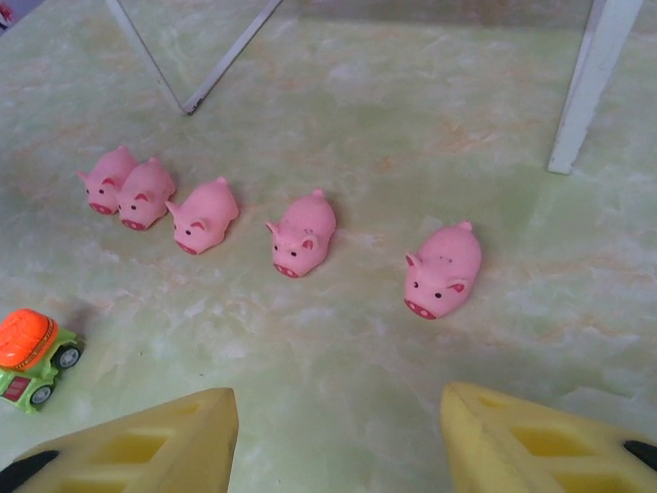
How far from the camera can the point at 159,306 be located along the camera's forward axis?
240 mm

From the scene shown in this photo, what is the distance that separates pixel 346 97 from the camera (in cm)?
30.2

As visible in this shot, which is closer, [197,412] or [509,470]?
[509,470]

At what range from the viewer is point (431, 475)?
6.60 inches

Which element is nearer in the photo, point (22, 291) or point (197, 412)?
point (197, 412)

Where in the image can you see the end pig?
(443,269)

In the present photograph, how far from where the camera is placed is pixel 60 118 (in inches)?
14.62

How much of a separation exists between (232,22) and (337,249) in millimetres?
295

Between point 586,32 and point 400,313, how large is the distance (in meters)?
0.249

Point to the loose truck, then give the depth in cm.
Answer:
[36,354], 21.0 cm

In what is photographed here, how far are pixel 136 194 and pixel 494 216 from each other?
221mm

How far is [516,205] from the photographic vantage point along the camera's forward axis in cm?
22.5

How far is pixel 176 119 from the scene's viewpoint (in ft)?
1.091

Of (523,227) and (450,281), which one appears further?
(523,227)

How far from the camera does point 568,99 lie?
25.3 cm

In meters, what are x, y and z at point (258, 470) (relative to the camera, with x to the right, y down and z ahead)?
(-0.034, 0.103, 0.182)

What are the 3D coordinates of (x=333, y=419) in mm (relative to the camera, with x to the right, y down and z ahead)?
(1, 81, 187)

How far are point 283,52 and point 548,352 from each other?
1.017 ft

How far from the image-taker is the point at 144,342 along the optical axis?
9.04 inches
